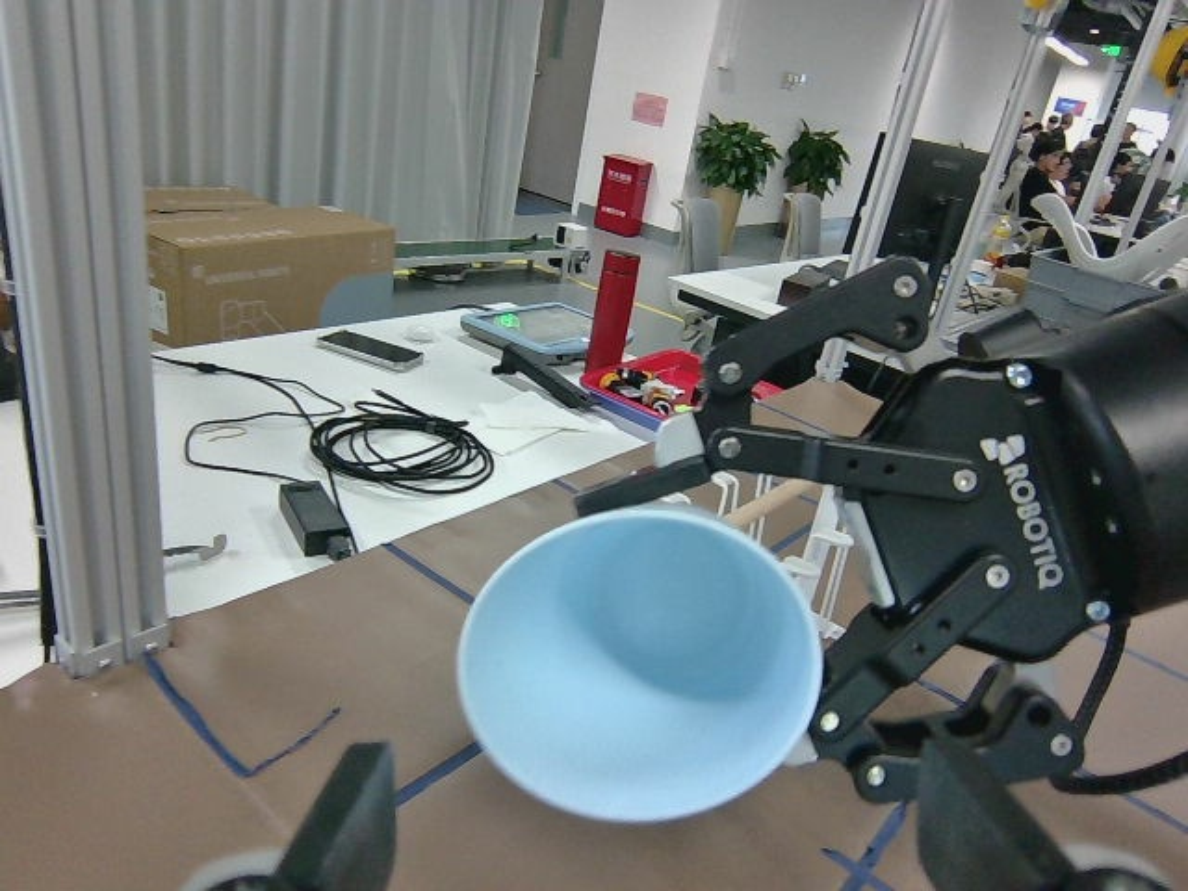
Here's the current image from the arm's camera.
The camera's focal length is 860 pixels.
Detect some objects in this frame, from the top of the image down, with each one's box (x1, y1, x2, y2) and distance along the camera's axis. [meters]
- red cylinder: [585, 251, 640, 371], 1.450 m
- blue tablet device: [460, 303, 594, 364], 1.594 m
- black smartphone: [317, 330, 423, 371], 1.425 m
- coiled black cable: [310, 390, 494, 494], 1.118 m
- black power adapter: [278, 481, 351, 561], 0.889 m

